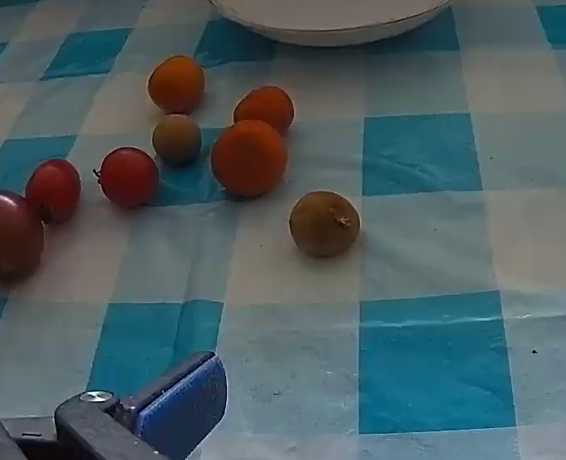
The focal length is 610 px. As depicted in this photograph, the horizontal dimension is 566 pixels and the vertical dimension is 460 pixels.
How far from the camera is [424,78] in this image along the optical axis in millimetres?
319

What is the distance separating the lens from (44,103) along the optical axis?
0.364 metres

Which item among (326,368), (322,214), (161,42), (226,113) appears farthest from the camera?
(161,42)

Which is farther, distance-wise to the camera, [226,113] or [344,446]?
[226,113]

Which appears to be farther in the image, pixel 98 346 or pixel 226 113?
pixel 226 113

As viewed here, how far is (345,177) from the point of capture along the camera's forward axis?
281 millimetres

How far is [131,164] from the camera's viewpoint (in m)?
0.282

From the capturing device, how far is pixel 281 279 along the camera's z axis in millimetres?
251

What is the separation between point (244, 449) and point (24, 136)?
24.0 cm

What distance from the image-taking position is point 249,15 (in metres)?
0.373

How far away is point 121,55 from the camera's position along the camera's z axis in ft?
1.265

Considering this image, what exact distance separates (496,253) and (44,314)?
0.654ft

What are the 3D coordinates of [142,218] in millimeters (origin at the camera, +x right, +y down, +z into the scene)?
(-68, -5, 288)

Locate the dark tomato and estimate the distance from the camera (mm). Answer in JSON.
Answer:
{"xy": [1, 236], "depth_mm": 253}

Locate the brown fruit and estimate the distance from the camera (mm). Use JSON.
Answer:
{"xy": [325, 224], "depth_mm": 243}

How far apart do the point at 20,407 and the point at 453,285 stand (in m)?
0.186

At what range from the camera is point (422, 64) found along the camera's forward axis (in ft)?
1.077

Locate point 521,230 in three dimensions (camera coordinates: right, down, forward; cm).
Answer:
(10.0, 0.0, 24.1)

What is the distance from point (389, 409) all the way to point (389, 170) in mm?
119
